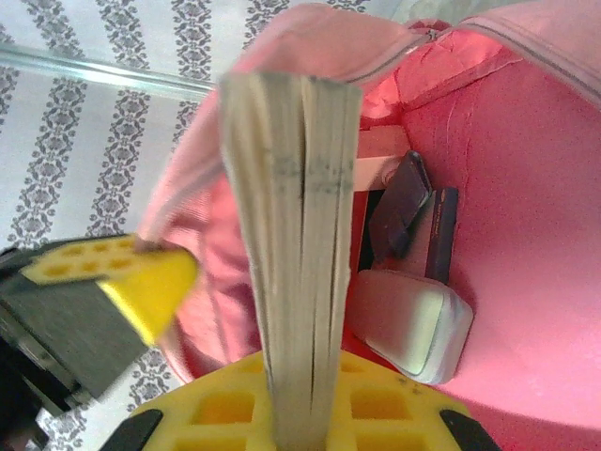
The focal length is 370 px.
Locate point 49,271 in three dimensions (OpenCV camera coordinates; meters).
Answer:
(-0.102, 0.017, 0.148)

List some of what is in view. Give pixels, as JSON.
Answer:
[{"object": "white case", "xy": [413, 324]}]

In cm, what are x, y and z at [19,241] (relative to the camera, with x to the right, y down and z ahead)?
(-54.9, 2.2, 71.2)

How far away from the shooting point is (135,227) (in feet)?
2.536

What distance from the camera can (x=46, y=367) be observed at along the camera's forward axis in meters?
0.147

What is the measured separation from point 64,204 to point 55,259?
70.5 cm

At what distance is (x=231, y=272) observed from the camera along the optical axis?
0.168 meters

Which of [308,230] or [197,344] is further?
[197,344]

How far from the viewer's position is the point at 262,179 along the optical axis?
0.052 m

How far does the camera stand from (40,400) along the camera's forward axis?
0.496 feet

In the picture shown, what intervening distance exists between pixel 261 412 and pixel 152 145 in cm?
85.7

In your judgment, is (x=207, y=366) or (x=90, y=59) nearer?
(x=207, y=366)

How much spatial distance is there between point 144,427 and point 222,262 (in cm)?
10.8

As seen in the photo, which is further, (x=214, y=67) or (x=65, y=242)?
(x=214, y=67)

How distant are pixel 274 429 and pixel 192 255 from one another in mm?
115

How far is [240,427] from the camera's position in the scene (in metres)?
0.059

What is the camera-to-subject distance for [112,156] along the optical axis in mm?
797

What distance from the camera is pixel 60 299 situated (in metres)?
0.134
